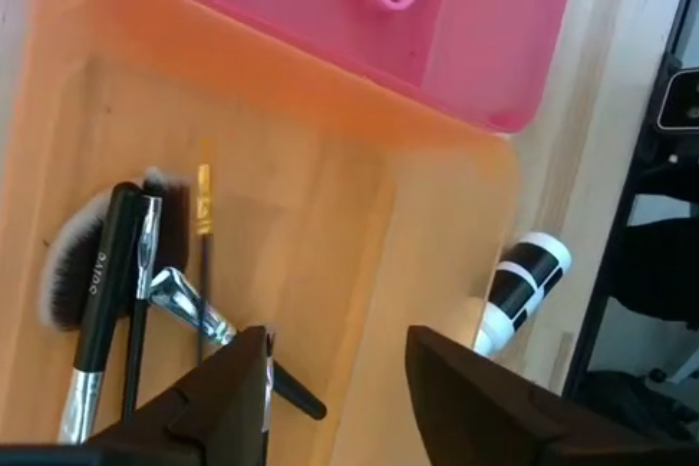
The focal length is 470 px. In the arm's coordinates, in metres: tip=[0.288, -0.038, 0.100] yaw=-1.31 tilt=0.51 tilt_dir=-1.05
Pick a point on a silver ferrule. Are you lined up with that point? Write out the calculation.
Silver ferrule: at (82, 403)
Going straight down, the gripper lands at: (202, 258)
Error right in the picture ≈ -0.054 m
Error up in the picture ≈ -0.050 m
Picture right, in the arm's axes = (cos(yaw), sin(yaw)) = (cos(-1.31), sin(-1.31)) = (0.258, -0.966)
Picture up, in the arm's axes = (-sin(yaw), cos(yaw)) = (0.966, 0.258)
Move = error right · picture right + error up · picture up = -0.054 · (0.258, -0.966) + (-0.050) · (0.966, 0.258) = (-0.062, 0.039) m
Target = tip + move = (0.288, -0.038) + (-0.062, 0.039) = (0.226, 0.001) m
Distance to move = √((-0.062)² + 0.039²) = 0.073 m
Lined up (within 0.02 m)? 0.073 ≥ 0.02, so no
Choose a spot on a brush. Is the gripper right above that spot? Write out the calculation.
Brush: at (108, 281)
Going straight down, the gripper lands at: (202, 258)
Error right in the picture ≈ -0.040 m
Error up in the picture ≈ -0.002 m
Picture right, in the arm's axes = (cos(yaw), sin(yaw)) = (cos(-1.31), sin(-1.31)) = (0.258, -0.966)
Picture up, in the arm's axes = (-sin(yaw), cos(yaw)) = (0.966, 0.258)
Move = error right · picture right + error up · picture up = -0.040 · (0.258, -0.966) + (-0.002) · (0.966, 0.258) = (-0.012, 0.038) m
Target = tip + move = (0.288, -0.038) + (-0.012, 0.038) = (0.276, 0.000) m
Distance to move = √((-0.012)² + 0.038²) = 0.040 m
Lined up (within 0.02 m)? 0.040 ≥ 0.02, so no
